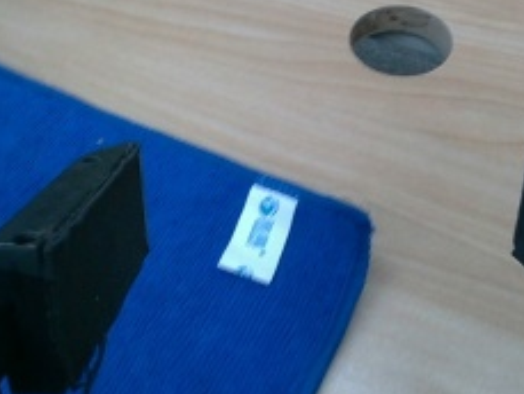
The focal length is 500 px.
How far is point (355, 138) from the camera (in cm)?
21.3
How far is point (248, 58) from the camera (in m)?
0.245
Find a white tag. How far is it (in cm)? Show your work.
Position in the image: (255, 248)
Endpoints: (243, 275), (277, 192)
Size in pixels = sqrt((277 - 243)^2 + (275 - 192)^2) = 90 px
Physical size: about 3.5 cm
Distance from the camera = focal length * physical size / size in pixels = 500 * 3.5 / 90 = 19.4 cm
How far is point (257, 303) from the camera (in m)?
0.173
